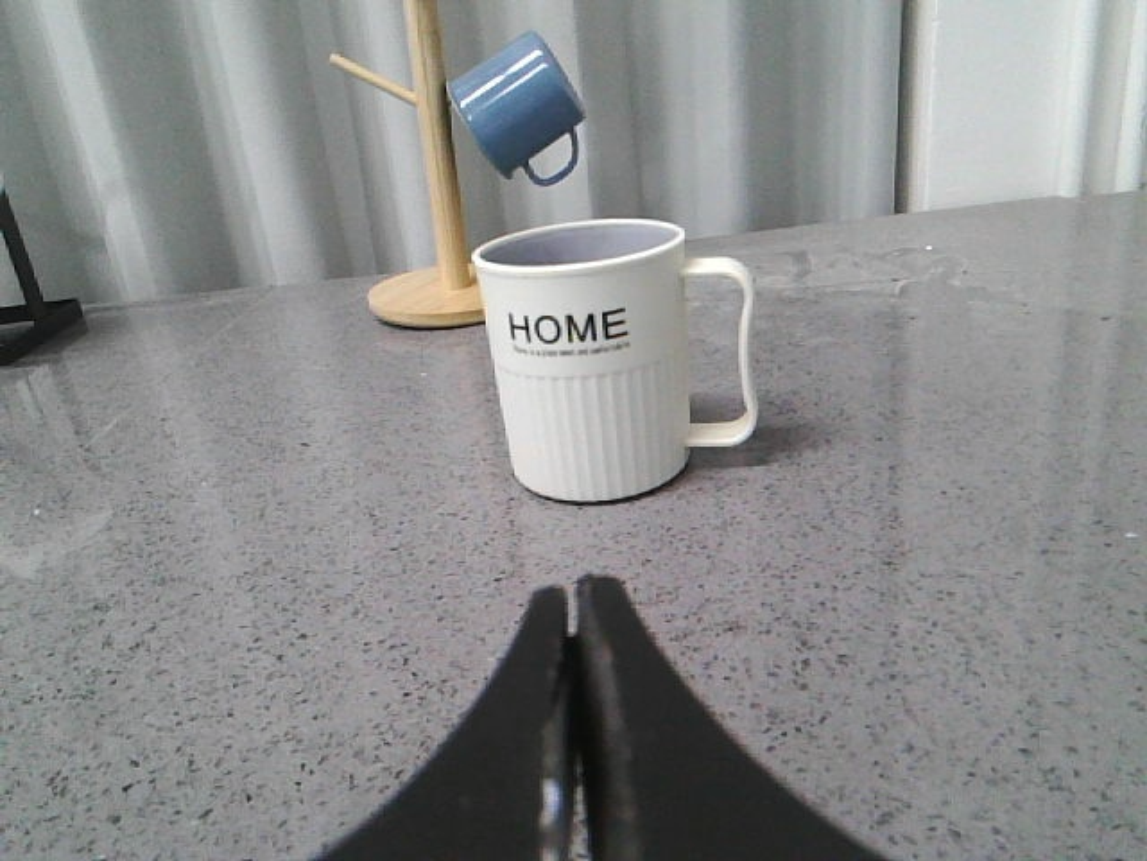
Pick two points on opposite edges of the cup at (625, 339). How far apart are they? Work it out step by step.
Physical span ≈ 10.8 cm
Opposite edges: (603, 219), (652, 486)
Span in the image = √((652 - 603)² + (486 - 219)²) = 271 px
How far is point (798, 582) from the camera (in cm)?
26.6
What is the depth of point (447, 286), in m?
0.604
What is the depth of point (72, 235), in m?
0.719
